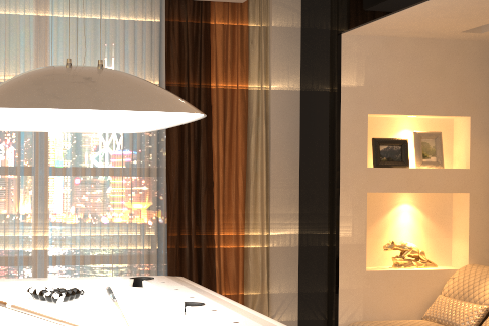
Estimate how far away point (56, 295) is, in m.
4.401
